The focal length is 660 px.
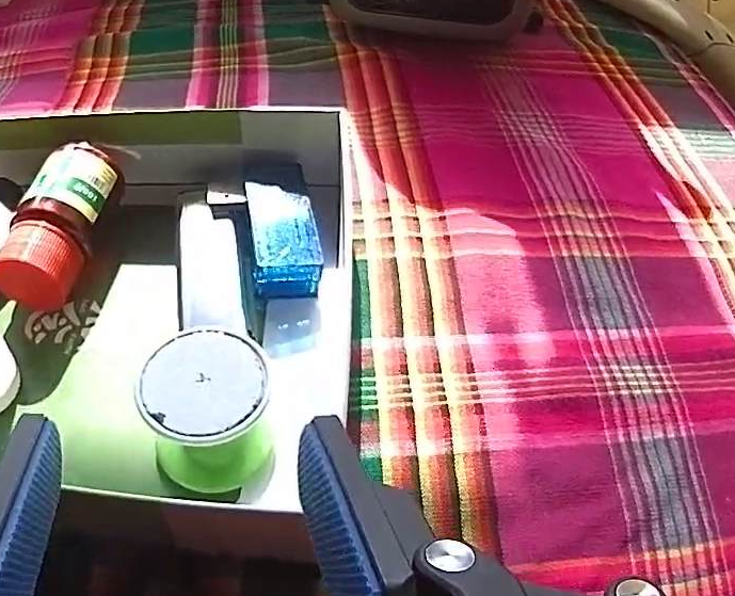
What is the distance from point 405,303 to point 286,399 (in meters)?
0.054

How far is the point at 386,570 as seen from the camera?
8.1cm

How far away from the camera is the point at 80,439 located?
0.568ft

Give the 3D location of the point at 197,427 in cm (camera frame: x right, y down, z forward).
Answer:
(-3.8, 3.0, 14.5)

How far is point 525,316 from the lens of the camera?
218 mm

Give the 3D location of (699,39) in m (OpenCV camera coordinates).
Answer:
(0.230, -0.158, 0.370)

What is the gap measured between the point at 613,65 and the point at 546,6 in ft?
0.248

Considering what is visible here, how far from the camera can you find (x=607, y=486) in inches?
7.00

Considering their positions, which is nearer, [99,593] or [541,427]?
[99,593]

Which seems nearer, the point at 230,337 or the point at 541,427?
the point at 230,337

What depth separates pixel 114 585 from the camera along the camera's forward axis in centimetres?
14.8

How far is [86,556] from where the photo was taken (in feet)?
0.498

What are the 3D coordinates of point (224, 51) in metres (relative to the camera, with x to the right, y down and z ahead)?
(-0.071, -0.131, 0.326)

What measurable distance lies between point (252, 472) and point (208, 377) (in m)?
0.031

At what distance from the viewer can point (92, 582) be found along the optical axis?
14.8 cm

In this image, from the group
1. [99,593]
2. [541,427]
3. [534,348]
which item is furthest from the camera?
[534,348]

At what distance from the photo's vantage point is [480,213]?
0.247m

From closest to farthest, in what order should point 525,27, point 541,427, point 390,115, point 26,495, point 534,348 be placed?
1. point 26,495
2. point 541,427
3. point 534,348
4. point 390,115
5. point 525,27

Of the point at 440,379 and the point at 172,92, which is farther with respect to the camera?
the point at 172,92

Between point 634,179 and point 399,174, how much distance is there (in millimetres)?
108

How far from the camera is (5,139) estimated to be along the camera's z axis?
0.224 meters

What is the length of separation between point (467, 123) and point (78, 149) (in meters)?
0.169

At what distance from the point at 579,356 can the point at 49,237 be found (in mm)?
175
